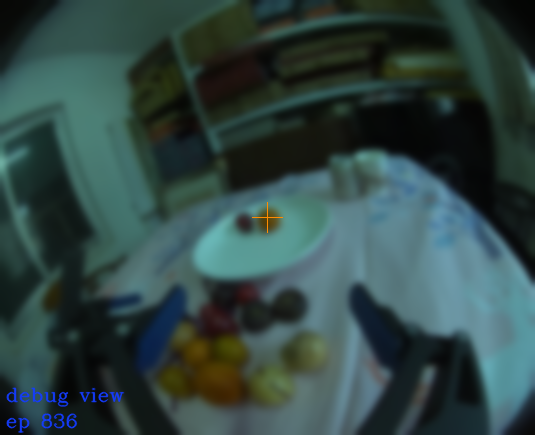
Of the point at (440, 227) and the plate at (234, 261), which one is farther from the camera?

The plate at (234, 261) is further away.

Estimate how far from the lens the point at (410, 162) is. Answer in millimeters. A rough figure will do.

Estimated at 468 millimeters.

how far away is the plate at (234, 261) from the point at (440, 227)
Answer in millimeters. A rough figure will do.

I'd say 343 millimeters.

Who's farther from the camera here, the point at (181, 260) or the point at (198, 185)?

I'd go with the point at (198, 185).

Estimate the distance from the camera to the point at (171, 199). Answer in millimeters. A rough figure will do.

Close to 1489 millimeters.

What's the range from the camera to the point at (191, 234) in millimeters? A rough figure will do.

It's 548 millimeters away.

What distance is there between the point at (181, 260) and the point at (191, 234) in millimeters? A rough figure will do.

126 millimeters

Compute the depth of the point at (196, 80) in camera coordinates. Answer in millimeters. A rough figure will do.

Its depth is about 988 millimeters.

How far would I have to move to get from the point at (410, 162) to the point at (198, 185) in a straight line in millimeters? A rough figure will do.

The distance is about 1293 millimeters.

